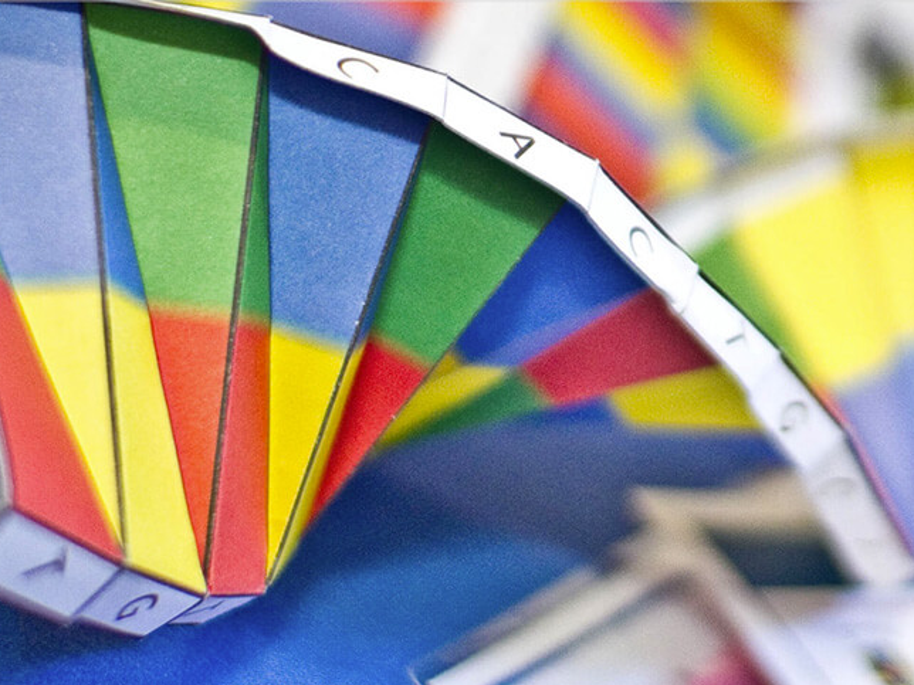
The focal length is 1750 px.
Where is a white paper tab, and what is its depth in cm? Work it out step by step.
Position in the image: (361, 70)
Edge pixels: (260, 34), (444, 101)
Size in pixels = √((444 - 260)² + (101 - 34)²) = 196 px
True size ≈ 2.6 cm
Depth = focal length × true size / size in pixels = 1750 × 2.6 / 196 = 23.2 cm
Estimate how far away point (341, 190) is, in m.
0.238
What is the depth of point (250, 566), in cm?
22.7
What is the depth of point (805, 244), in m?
0.304
